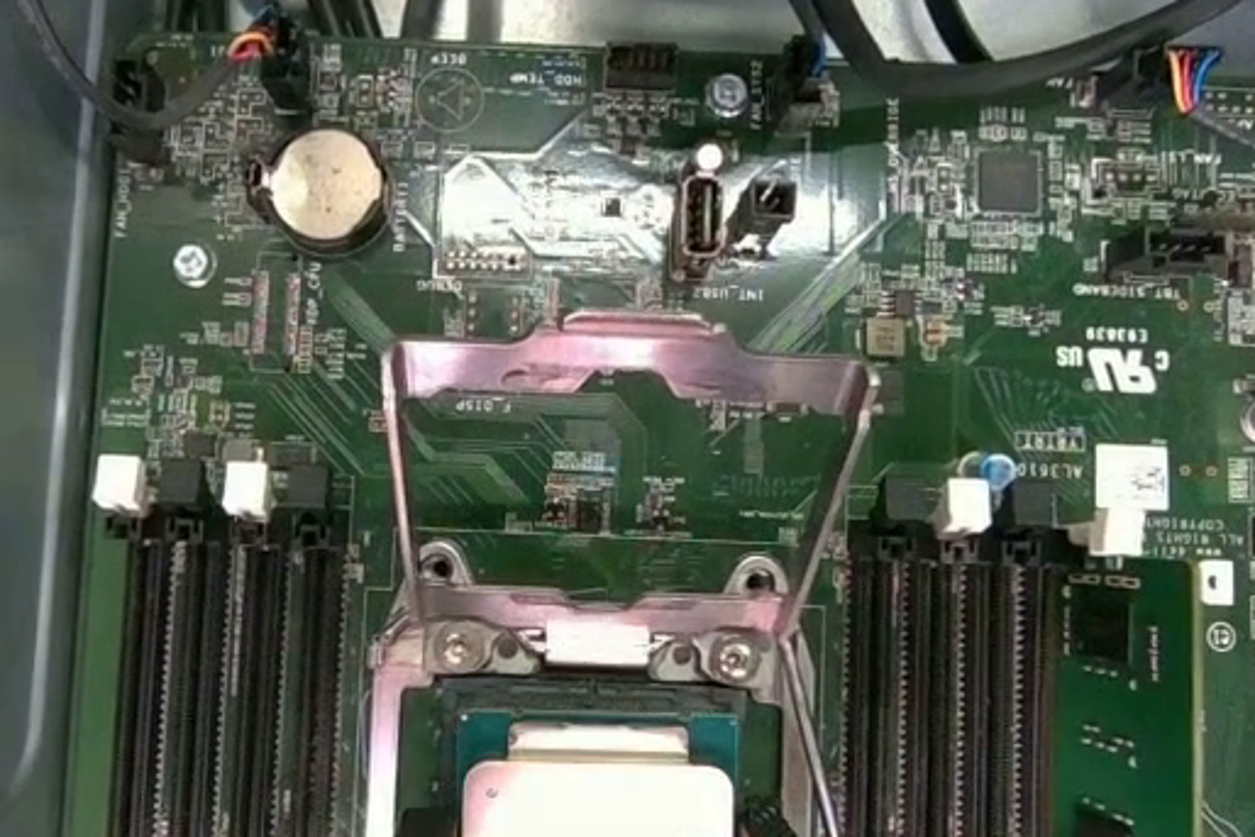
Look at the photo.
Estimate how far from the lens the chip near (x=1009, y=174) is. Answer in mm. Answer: approx. 175 millimeters
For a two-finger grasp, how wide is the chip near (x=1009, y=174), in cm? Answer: approx. 1 centimeter
